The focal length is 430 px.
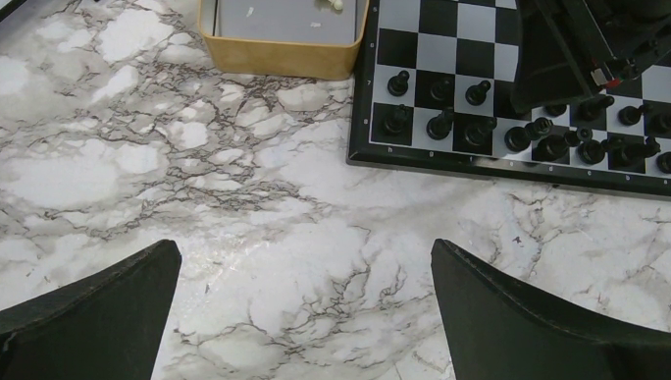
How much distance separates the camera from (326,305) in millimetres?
312

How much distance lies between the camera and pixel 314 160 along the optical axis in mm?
332

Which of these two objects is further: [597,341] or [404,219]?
[404,219]

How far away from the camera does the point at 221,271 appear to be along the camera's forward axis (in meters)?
0.310

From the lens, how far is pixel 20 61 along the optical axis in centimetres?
32.3

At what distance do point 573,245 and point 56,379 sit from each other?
1.170 feet

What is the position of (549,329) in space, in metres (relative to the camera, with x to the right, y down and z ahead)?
(0.037, 0.024, 0.074)

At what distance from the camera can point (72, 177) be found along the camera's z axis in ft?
1.021

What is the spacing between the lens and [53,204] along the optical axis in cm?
30.6

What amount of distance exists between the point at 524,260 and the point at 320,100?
204 millimetres

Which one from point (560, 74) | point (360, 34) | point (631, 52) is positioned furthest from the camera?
point (360, 34)

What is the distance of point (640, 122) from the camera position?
0.347 meters

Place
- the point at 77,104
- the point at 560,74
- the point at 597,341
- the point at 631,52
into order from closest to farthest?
the point at 597,341 → the point at 631,52 → the point at 560,74 → the point at 77,104

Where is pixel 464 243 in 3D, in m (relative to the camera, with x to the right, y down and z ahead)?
(0.100, 0.041, 0.332)

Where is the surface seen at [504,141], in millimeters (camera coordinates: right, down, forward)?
(131, -37, 332)

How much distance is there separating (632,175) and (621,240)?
53 millimetres

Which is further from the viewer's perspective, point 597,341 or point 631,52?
point 631,52

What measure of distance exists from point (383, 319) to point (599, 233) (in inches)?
7.48

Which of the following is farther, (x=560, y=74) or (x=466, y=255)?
(x=560, y=74)

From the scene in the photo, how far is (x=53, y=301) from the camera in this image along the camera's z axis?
0.089 meters

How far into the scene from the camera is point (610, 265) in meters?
0.340

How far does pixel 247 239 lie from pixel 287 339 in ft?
0.258
